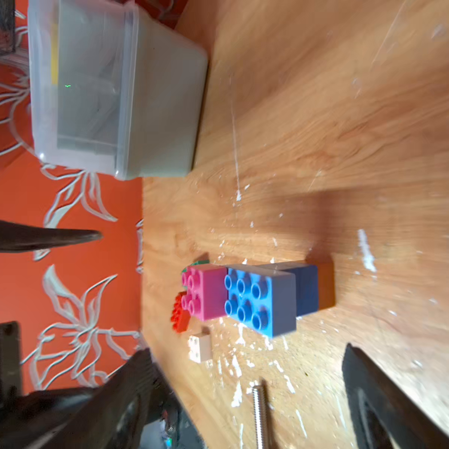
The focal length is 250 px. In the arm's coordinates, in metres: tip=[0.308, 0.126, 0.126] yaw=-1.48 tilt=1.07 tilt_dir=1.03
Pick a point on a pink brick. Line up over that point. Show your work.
Pink brick: pixel (203, 278)
Spot straight below the gripper: (396, 315)
Error right in the picture ≈ -0.076 m
Error up in the picture ≈ 0.020 m
Picture right, in the arm's axes = (cos(yaw), sin(yaw)) = (cos(-1.48), sin(-1.48)) = (0.091, -0.996)
Picture up, in the arm's axes = (-sin(yaw), cos(yaw)) = (0.996, 0.091)
Move = error right × picture right + error up × picture up = -0.076 × (0.091, -0.996) + 0.020 × (0.996, 0.091) = (0.013, 0.078) m
New position = tip + move = (0.308, 0.126) + (0.013, 0.078) = (0.321, 0.204) m
Length of the move = √(0.013² + 0.078²) = 0.079 m
Lined up before the move (within 0.02 m)? 0.079 ≥ 0.02, so no
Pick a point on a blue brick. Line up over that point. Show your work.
Blue brick: pixel (260, 303)
Spot straight below the gripper: (396, 315)
Error right in the picture ≈ -0.038 m
Error up in the picture ≈ 0.010 m
Picture right, in the arm's axes = (cos(yaw), sin(yaw)) = (cos(-1.48), sin(-1.48)) = (0.091, -0.996)
Picture up, in the arm's axes = (-sin(yaw), cos(yaw)) = (0.996, 0.091)
Move = error right × picture right + error up × picture up = -0.038 × (0.091, -0.996) + 0.010 × (0.996, 0.091) = (0.007, 0.039) m
New position = tip + move = (0.308, 0.126) + (0.007, 0.039) = (0.315, 0.165) m
Length of the move = √(0.007² + 0.039²) = 0.040 m
Lined up before the move (within 0.02 m)? 0.040 ≥ 0.02, so no
